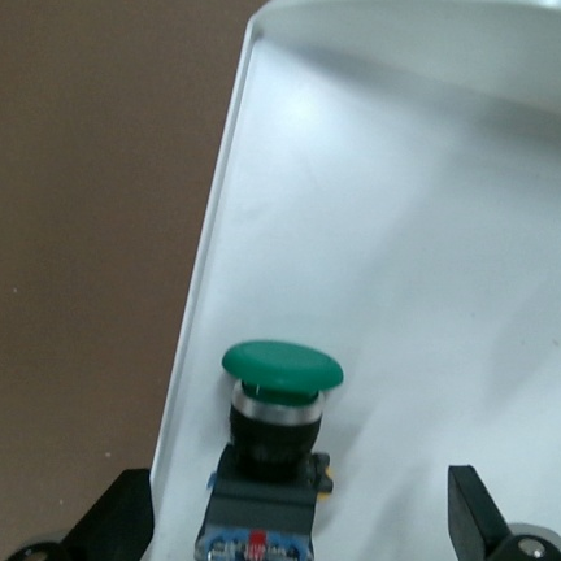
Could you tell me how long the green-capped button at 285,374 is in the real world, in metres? 0.037 m
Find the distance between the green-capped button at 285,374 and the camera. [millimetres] 148 mm
